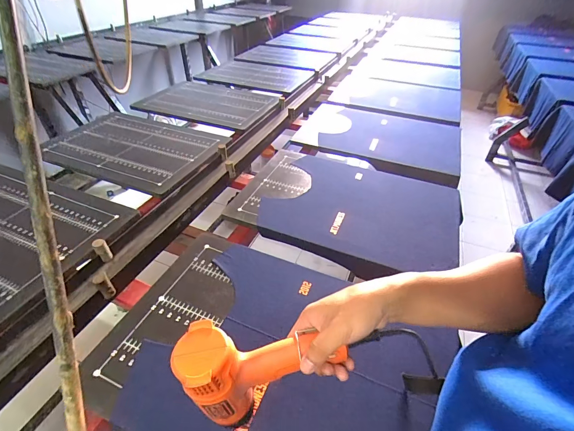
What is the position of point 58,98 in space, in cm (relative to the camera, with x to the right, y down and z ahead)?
(-155.2, -79.2, 208.4)

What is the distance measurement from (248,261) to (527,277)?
50.8cm

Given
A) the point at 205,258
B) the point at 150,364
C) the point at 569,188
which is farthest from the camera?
the point at 569,188

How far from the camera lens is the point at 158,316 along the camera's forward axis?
604mm

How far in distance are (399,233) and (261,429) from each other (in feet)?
1.761

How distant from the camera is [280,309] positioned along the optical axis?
617mm

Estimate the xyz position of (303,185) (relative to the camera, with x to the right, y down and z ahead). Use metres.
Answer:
(0.052, -0.092, 0.955)

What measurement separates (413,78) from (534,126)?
865mm

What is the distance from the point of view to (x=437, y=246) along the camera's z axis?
755mm

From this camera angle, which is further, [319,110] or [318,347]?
[319,110]

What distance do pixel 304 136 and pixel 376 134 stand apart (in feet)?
0.981

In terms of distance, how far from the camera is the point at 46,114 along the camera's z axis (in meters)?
2.166

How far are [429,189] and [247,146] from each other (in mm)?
643

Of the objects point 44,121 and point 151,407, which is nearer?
point 151,407

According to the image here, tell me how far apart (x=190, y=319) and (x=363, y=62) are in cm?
242.8

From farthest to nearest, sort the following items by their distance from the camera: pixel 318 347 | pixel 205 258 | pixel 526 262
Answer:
pixel 205 258
pixel 526 262
pixel 318 347

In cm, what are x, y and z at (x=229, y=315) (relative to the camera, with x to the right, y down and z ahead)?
(-11.1, 19.4, 60.0)

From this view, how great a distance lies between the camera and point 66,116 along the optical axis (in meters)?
2.196

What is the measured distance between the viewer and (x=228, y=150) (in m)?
1.064

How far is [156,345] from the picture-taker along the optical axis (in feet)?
1.830

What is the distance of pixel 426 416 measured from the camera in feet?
1.555

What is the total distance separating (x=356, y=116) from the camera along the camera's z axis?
145.1 cm
